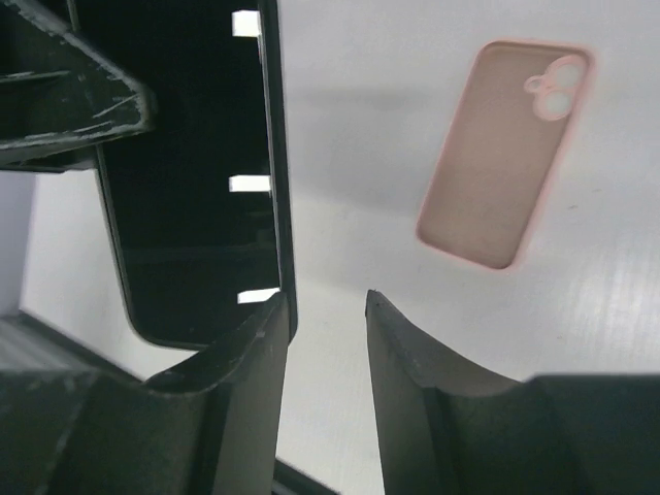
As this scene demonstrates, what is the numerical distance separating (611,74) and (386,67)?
15.0cm

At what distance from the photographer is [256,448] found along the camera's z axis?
89 mm

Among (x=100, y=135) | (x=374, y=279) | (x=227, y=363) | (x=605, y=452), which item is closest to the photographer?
(x=605, y=452)

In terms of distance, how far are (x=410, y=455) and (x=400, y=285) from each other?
24.1 cm

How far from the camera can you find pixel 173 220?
14.7cm

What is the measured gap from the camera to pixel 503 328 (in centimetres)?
27.1

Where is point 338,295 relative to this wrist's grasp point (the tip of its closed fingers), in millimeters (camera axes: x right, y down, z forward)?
(8, 18, 183)

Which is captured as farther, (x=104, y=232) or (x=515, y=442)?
(x=104, y=232)

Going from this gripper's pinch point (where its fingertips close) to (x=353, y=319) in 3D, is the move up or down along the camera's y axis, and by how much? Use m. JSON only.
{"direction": "down", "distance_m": 0.036}

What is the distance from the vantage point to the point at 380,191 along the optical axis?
0.32 metres

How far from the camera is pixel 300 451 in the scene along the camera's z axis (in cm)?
34.8

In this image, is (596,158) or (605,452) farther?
(596,158)

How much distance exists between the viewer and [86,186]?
1.684 ft

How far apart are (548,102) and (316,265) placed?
206 mm

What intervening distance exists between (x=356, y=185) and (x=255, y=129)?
19.9 cm

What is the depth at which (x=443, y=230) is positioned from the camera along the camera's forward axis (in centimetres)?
29.1

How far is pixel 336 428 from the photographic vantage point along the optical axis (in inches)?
13.05

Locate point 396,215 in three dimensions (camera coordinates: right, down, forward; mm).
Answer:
(50, -29, 309)

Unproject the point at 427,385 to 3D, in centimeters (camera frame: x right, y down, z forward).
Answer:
(1.6, 2.2, 6.6)

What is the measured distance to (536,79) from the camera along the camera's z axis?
0.26 meters

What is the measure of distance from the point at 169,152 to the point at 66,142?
1.36 inches

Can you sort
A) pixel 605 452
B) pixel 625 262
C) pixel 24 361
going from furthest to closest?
pixel 24 361
pixel 625 262
pixel 605 452

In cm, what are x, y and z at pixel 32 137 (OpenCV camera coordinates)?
(-10.4, -4.0, 13.9)

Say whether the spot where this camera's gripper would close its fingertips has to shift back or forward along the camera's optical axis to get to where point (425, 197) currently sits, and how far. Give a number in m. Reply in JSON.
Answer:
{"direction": "forward", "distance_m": 0.148}

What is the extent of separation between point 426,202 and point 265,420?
230 mm

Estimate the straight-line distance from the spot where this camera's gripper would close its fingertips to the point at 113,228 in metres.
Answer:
0.09

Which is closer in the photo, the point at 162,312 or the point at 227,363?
the point at 227,363
